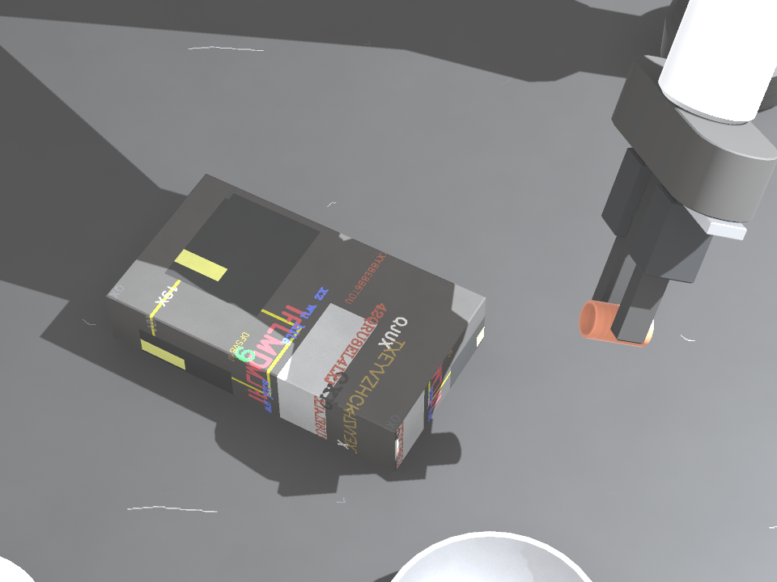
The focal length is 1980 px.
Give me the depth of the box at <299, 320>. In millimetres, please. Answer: approximately 1036 millimetres
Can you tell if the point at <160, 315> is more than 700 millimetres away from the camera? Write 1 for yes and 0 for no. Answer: 1
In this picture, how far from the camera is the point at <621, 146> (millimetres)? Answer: approximately 1160 millimetres
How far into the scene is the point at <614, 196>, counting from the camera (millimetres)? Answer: approximately 943 millimetres
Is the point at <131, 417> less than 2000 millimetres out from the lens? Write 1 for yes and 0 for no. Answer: 1
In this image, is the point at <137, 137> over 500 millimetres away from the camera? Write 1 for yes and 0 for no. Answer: 1
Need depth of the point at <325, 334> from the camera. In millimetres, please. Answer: approximately 1030 millimetres
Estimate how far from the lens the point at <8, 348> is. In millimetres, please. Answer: approximately 1072 millimetres
